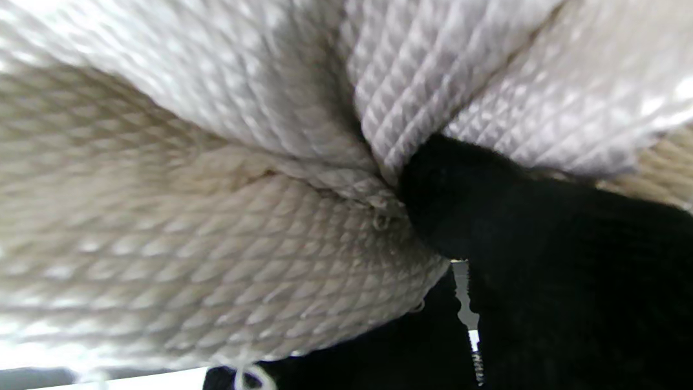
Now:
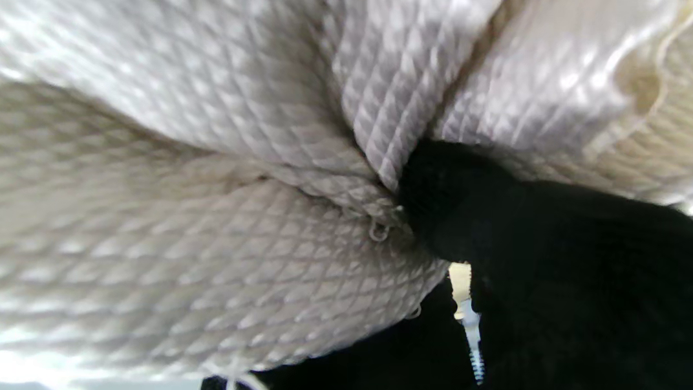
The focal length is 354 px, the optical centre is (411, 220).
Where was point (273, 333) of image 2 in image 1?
moved
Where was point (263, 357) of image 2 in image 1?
moved
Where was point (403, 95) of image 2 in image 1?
moved
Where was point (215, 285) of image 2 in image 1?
moved
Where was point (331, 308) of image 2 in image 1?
moved
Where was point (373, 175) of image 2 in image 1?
moved
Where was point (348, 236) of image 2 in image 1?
moved
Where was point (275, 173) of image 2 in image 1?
moved
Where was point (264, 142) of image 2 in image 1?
moved
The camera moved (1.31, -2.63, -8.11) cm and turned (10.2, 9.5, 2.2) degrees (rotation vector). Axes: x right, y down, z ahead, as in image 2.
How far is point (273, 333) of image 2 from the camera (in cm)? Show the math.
Same point in image 1: it moved, so can't triangulate
Depth by eye ≈ 6.6 cm
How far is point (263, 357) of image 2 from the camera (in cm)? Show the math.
Same point in image 1: it moved, so can't triangulate
Depth by eye ≈ 6.5 cm
